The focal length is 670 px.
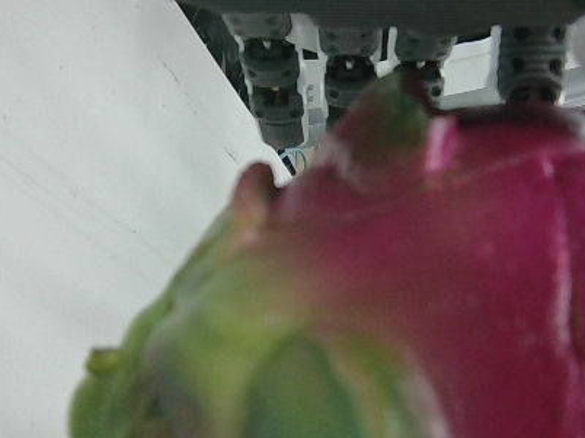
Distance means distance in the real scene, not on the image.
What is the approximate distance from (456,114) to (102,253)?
0.509 metres

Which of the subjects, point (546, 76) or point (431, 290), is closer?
point (431, 290)

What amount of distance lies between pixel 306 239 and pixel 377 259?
0.038 feet

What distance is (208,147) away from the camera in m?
0.821

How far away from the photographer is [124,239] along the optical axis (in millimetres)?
612

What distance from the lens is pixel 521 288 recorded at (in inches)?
3.00

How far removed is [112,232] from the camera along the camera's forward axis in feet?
1.957

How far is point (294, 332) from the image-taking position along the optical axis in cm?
8.3

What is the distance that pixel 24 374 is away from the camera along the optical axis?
0.467 m

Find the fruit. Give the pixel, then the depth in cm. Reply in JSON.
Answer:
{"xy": [511, 342], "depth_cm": 7.5}

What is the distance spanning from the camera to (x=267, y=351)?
8.4cm

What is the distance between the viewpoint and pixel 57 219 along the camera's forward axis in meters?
0.528

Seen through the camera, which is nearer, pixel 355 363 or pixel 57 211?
pixel 355 363

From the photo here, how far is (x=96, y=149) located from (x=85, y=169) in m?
0.029

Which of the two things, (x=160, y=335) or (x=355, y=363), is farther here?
(x=160, y=335)

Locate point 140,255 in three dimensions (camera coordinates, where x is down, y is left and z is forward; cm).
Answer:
(3.3, 13.8, 63.1)

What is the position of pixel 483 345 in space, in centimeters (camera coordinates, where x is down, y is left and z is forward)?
(1.5, -2.2, 7.6)

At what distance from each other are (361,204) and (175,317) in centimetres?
3.1
